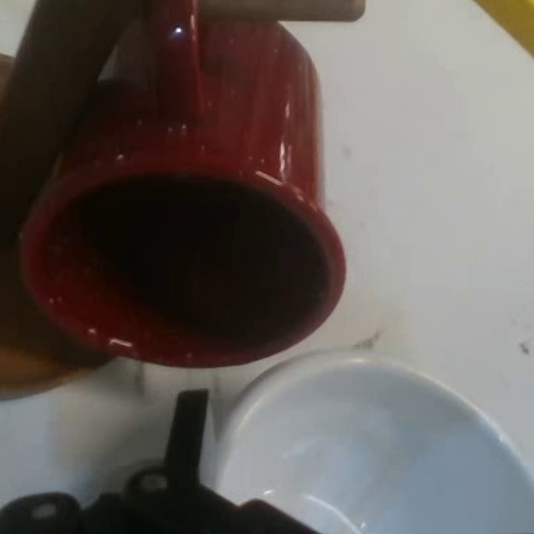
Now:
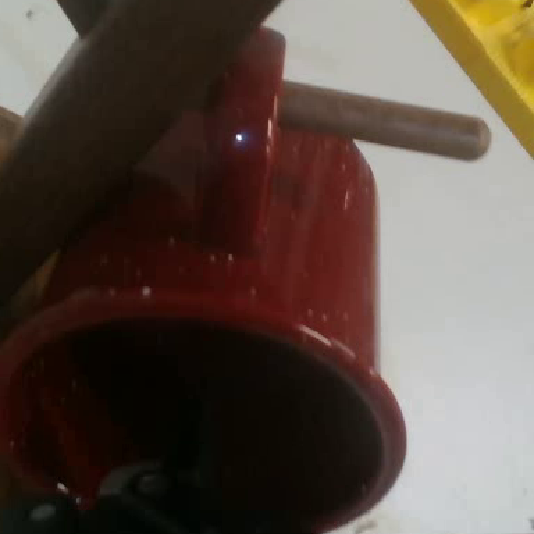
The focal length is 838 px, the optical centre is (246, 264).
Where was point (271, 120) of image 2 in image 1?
[193, 15]
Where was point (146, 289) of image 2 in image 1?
[120, 156]
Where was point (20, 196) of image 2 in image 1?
[23, 111]
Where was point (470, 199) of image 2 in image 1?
[445, 78]
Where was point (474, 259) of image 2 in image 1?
[452, 130]
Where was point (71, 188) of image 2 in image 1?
[59, 97]
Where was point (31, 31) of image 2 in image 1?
out of view
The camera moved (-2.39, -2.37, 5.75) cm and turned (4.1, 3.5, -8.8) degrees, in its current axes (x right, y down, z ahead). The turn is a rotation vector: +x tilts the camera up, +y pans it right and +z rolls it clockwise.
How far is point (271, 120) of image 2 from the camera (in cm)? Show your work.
In image 1: (193, 15)
Lens distortion: small
With the camera's turn undone = (193, 15) rotated by (-4.1, -3.5, 8.8) degrees = (177, 69)
Parallax in x = 177 - 271 = -94 px
Pixels from centre = 177 - 246 = -69 px
Depth = (focal length * move right - pixels from centre * move ahead) / parallax = (838 * (-2.39) - (-69) * 5.75) / (-94) = (-2002.82 - (-396.75)) / (-94) = -1606.07 / (-94) = 17.1 cm
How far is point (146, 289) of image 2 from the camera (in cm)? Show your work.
In image 1: (120, 156)
Lens distortion: small
With the camera's turn undone = (120, 156) rotated by (-4.1, -3.5, 8.8) degrees = (82, 194)
Parallax in y = 194 - 289 = -95 px
Pixels from centre = 194 - 264 = -70 px
Depth = (focal length * move down - pixels from centre * move ahead) / parallax = (838 * (-2.37) - (-70) * 5.75) / (-95) = (-1986.06 - (-402.5)) / (-95) = -1583.56 / (-95) = 16.7 cm
